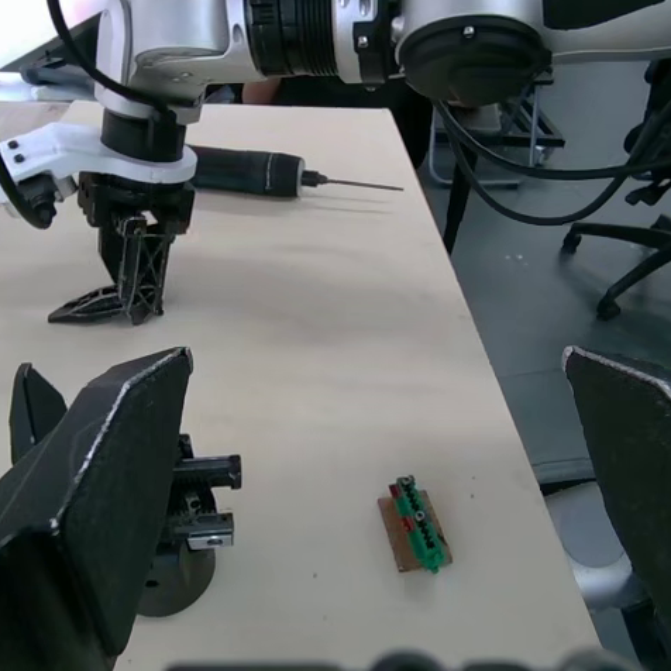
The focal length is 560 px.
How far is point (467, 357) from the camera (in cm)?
38.0
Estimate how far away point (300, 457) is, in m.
0.314
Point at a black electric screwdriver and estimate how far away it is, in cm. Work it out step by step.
Position in the image: (260, 174)
Opposite edges: (294, 198), (298, 157)
Size in the image = √((298 − 294)² + (198 − 157)²) = 41 px
Actual size ≈ 3.7 cm
Depth = focal length × actual size ÷ size in the image = 560 × 3.7 ÷ 41 = 50.5 cm
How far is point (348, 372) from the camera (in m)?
0.364
